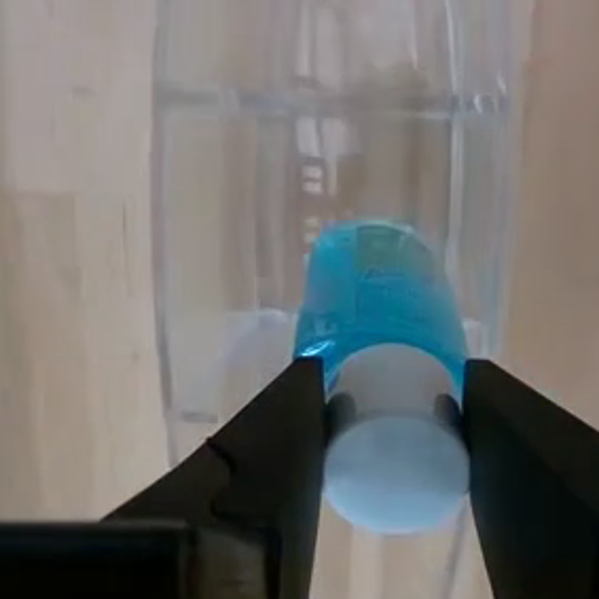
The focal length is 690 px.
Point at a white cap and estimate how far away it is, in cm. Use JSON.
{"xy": [396, 462], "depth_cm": 9.7}
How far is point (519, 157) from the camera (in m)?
0.20
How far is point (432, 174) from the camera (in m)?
0.21
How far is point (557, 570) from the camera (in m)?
0.07
